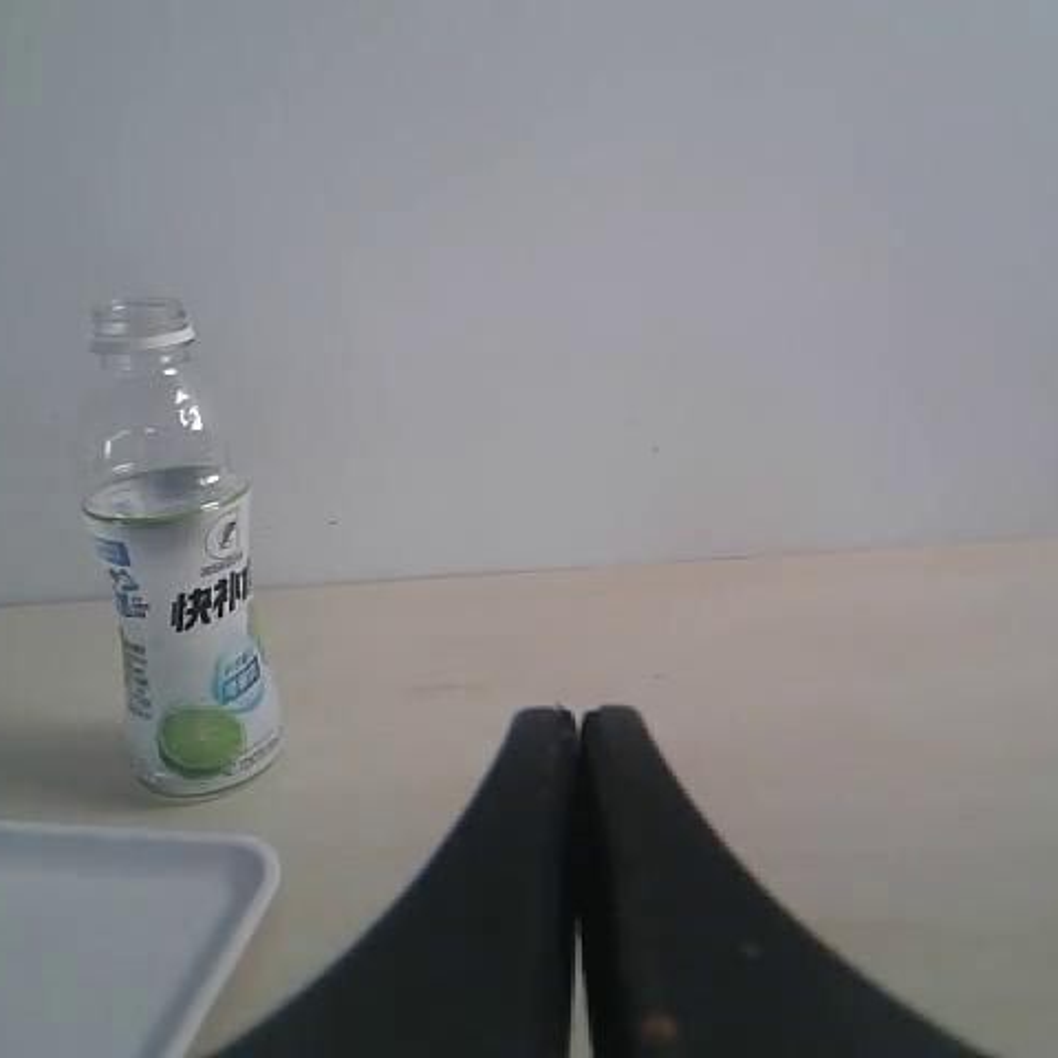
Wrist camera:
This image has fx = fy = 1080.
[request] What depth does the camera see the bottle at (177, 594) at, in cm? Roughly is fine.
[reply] 48
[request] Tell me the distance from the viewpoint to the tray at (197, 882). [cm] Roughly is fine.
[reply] 46
